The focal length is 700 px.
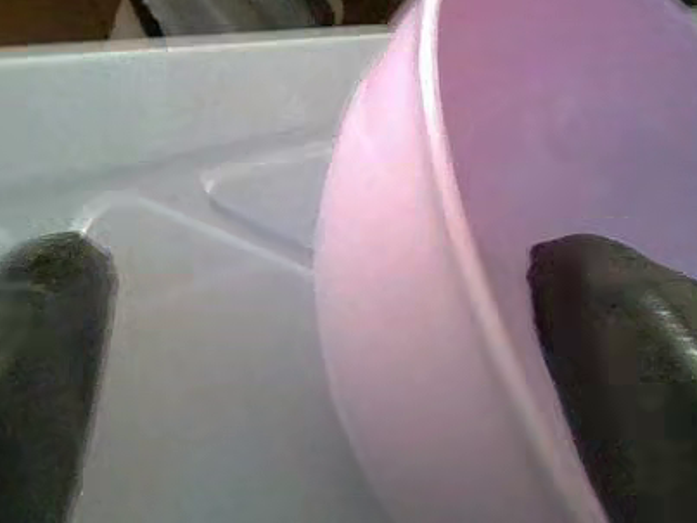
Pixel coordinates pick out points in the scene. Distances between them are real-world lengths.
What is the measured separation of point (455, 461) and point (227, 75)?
3.78 inches

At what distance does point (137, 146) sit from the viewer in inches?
4.94

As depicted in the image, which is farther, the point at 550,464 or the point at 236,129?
the point at 236,129

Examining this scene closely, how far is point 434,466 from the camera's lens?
0.293 ft

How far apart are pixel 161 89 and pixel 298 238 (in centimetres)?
4.0

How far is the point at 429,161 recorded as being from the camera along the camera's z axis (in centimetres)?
8.2

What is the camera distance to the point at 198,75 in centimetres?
14.1

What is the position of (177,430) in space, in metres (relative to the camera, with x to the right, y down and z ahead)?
(-0.027, 0.026, 0.107)

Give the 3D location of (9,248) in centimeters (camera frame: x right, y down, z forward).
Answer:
(-5.2, -0.2, 10.4)

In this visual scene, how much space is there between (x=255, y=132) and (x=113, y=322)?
0.178 ft

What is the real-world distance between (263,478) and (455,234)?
5.7 cm

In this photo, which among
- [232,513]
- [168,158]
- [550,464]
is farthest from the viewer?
[168,158]

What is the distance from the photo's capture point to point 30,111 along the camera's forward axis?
0.12m

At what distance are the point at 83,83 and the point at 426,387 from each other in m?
0.08

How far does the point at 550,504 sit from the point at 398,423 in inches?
1.12

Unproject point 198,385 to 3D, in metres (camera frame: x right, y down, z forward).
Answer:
(-0.025, 0.020, 0.113)

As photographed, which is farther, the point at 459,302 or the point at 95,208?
the point at 95,208

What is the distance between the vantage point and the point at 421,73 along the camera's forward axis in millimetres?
87

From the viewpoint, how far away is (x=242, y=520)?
10.7cm

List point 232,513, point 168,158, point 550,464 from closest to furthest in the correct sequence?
point 550,464 < point 232,513 < point 168,158

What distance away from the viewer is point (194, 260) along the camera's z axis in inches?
4.84

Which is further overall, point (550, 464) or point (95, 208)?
point (95, 208)

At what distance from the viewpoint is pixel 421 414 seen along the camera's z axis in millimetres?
89
